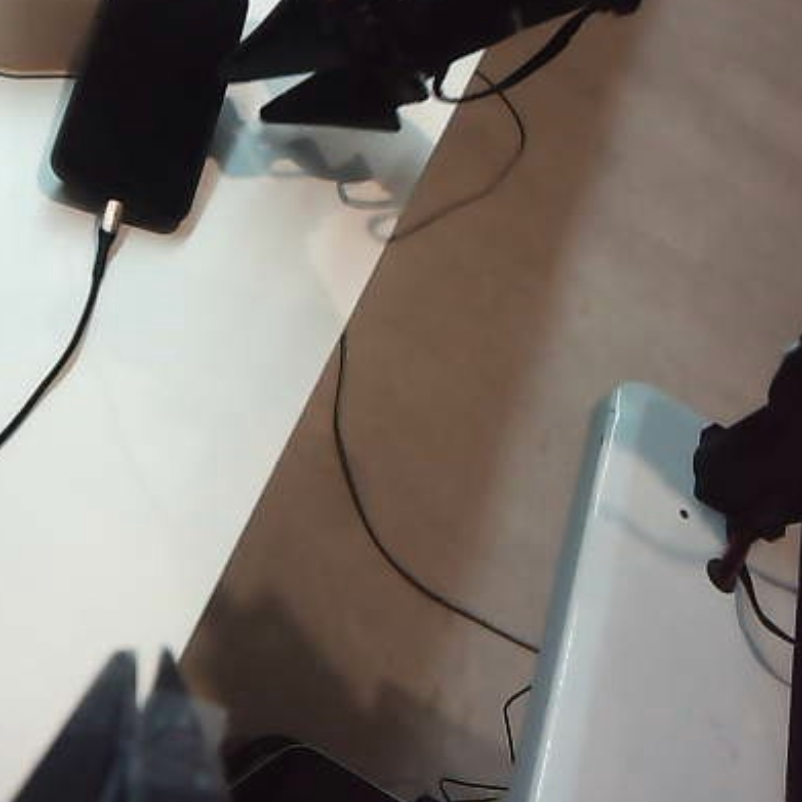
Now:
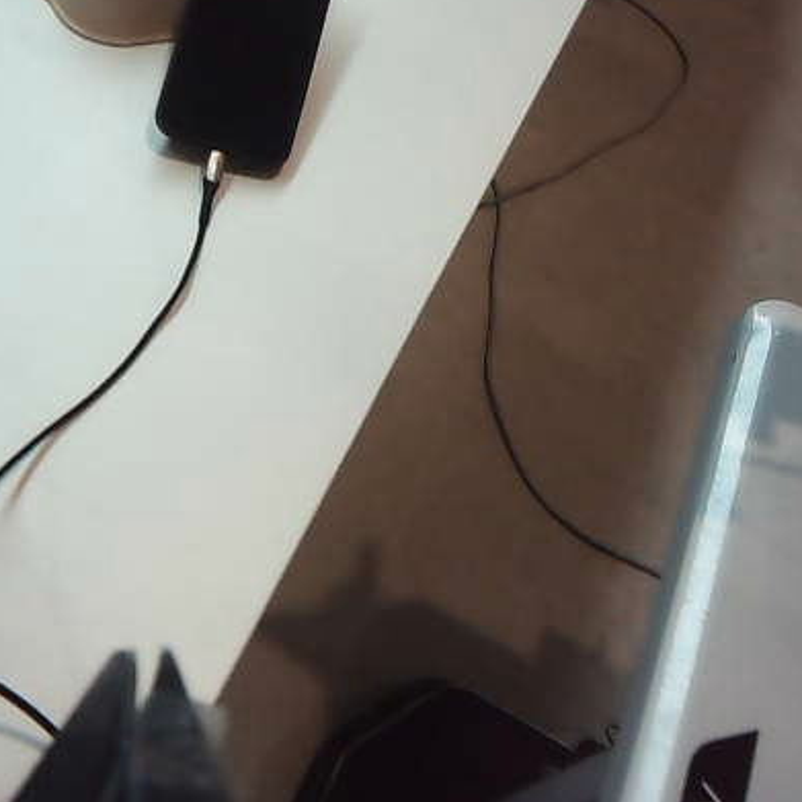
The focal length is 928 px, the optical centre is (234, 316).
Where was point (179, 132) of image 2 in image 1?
[78, 178]
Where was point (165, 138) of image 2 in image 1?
[58, 181]
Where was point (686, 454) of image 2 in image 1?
[515, 506]
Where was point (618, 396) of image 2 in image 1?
[456, 448]
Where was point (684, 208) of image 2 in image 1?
[519, 270]
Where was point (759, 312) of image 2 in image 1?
[623, 394]
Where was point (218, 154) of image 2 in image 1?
[116, 204]
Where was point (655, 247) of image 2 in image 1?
[493, 305]
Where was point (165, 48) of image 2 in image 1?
[60, 84]
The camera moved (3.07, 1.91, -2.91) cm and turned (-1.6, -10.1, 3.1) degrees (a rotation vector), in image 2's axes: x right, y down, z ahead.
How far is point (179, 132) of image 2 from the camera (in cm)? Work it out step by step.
Match in image 1: (78, 178)
Lens distortion: small
Corrected for the turn = (78, 178) rotated by (1.6, 10.1, -3.1) degrees = (235, 158)
Disparity in x = 235 - 179 = 56 px
Pixels from centre = 235 - 234 = 1 px
Depth = (focal length * move right - pixels from centre * move ahead) / disparity = (928 * 3.07 - 1 * (-2.91)) / 56 = (2848.96 - (-2.91)) / 56 = 2851.87 / 56 = 50.9 cm
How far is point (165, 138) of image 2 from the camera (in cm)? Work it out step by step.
Match in image 1: (58, 181)
Lens distortion: small
Corrected for the turn = (58, 181) rotated by (1.6, 10.1, -3.1) degrees = (216, 162)
Disparity in x = 216 - 165 = 51 px
Pixels from centre = 216 - 234 = -18 px
Depth = (focal length * move right - pixels from centre * move ahead) / disparity = (928 * 3.07 - (-18) * (-2.91)) / 51 = (2848.96 - 52.38) / 51 = 2796.58 / 51 = 54.8 cm
